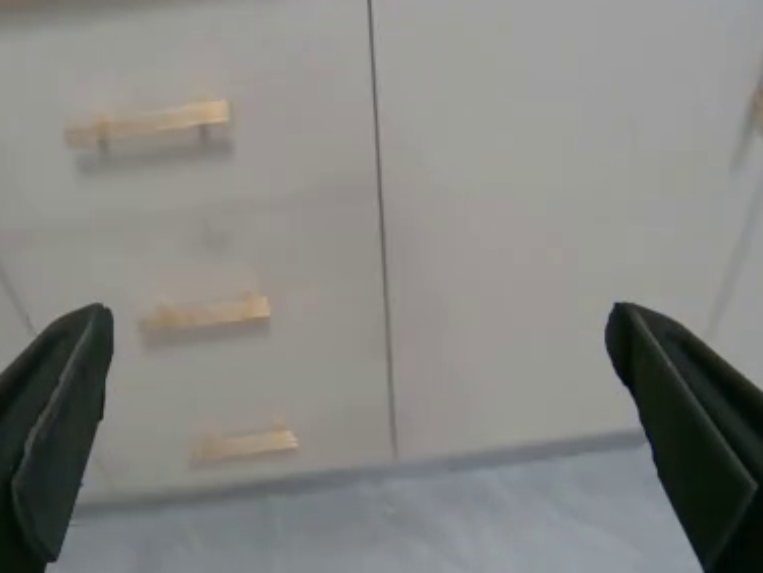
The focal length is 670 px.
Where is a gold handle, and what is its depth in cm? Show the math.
Pixel: (203, 114)
Endpoints: (65, 132), (230, 114)
Span in the image = sqrt((230 - 65)**2 + (132 - 114)**2) = 166 px
True span ~ 15.8 cm
Distance from the camera = focal length * true span / span in the image = 670 * 15.8 / 166 = 63.8 cm
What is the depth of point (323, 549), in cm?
99.6
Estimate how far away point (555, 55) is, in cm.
64.6
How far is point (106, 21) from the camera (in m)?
0.566
